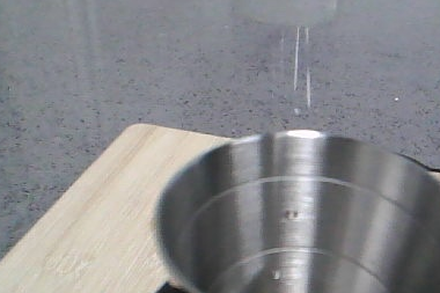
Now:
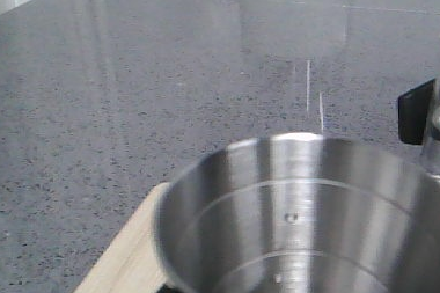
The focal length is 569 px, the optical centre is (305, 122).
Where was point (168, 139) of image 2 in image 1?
[146, 86]
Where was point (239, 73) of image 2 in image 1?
[223, 27]
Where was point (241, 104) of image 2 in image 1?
[223, 57]
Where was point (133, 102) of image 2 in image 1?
[113, 50]
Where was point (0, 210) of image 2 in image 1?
out of view
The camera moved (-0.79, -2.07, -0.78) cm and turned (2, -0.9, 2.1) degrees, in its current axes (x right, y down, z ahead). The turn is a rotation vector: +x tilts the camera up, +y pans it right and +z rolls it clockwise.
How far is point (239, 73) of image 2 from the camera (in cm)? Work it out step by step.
In image 1: (223, 27)
Lens distortion: small
Corrected for the turn = (223, 27) rotated by (-2, 0.9, -2.1) degrees = (229, 50)
Shift in y = 50 - 73 = -23 px
Pixels from centre = 50 - 122 = -72 px
Depth = (focal length * move down - pixels from centre * move ahead) / shift = (569 * (-2.07) - (-72) * (-0.78)) / (-23) = (-1177.83 - 56.16) / (-23) = -1233.99 / (-23) = 53.7 cm
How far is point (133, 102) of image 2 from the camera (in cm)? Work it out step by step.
In image 1: (113, 50)
Lens distortion: small
Corrected for the turn = (113, 50) rotated by (-2, 0.9, -2.1) degrees = (121, 77)
Shift in y = 77 - 102 = -25 px
Pixels from centre = 77 - 122 = -45 px
Depth = (focal length * move down - pixels from centre * move ahead) / shift = (569 * (-2.07) - (-45) * (-0.78)) / (-25) = (-1177.83 - 35.1) / (-25) = -1212.93 / (-25) = 48.5 cm
